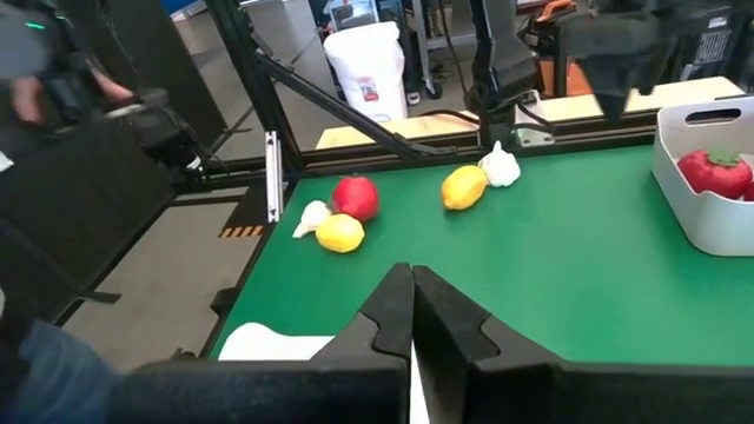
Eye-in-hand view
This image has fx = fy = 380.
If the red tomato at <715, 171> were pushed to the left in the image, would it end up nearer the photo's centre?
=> yes
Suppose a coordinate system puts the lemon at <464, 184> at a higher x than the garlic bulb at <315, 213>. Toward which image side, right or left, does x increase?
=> right
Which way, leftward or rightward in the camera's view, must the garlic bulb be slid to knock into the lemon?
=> rightward
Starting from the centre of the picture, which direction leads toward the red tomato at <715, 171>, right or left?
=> right
